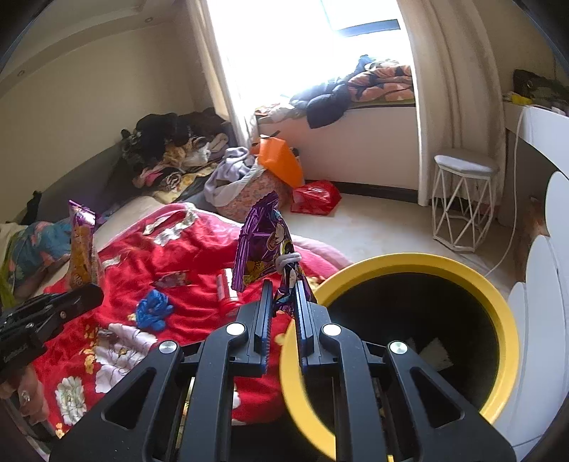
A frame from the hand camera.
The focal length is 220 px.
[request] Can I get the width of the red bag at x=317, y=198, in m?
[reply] About 0.35m.
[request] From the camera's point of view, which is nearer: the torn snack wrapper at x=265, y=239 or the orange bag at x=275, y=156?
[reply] The torn snack wrapper.
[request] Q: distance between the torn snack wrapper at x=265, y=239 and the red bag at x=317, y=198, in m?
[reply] About 1.39m.
